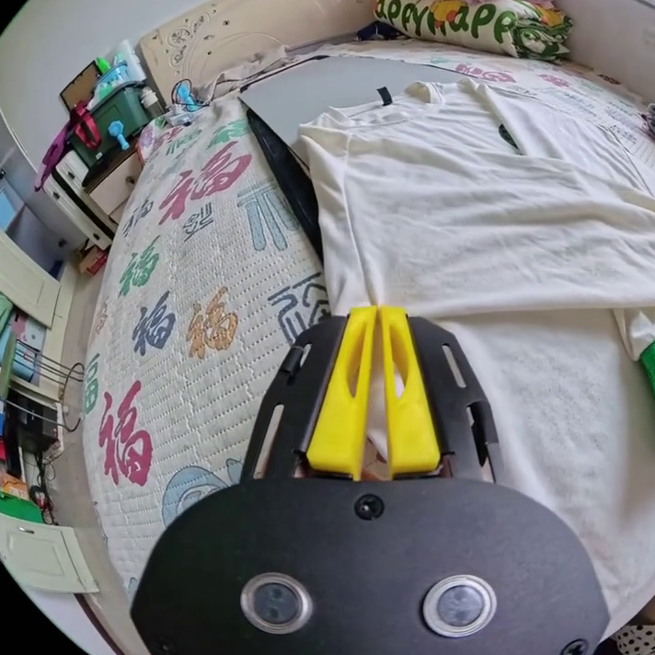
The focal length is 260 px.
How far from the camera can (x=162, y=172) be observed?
2.893 feet

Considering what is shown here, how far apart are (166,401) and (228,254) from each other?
0.885ft

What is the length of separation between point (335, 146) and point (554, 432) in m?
0.61

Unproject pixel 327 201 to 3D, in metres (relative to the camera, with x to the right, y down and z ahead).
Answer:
(-0.004, -0.204, 0.389)

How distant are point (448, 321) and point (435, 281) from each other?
2.18 inches

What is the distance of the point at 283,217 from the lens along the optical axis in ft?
1.43

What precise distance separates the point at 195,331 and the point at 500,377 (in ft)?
1.41

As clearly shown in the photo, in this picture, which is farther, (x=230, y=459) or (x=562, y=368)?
(x=230, y=459)

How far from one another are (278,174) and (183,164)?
0.65 metres

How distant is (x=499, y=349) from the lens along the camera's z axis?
0.748 feet

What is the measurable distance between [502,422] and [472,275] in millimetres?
171

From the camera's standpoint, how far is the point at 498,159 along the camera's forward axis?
32.9 centimetres

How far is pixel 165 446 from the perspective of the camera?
34.2cm

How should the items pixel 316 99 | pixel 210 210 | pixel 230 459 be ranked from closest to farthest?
pixel 230 459 → pixel 210 210 → pixel 316 99

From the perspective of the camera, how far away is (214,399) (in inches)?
13.59

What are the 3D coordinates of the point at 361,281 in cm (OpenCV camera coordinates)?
(4.1, -5.6, 31.3)

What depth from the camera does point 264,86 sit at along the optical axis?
108.7cm

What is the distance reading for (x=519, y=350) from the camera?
0.22 metres

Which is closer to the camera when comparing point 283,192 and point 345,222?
point 345,222

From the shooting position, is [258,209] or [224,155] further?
[224,155]

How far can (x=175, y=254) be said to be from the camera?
1.707 feet

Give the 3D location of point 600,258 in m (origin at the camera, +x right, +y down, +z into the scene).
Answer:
(0.365, -0.086, 0.210)

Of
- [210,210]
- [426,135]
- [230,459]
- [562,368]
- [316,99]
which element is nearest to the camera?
[562,368]
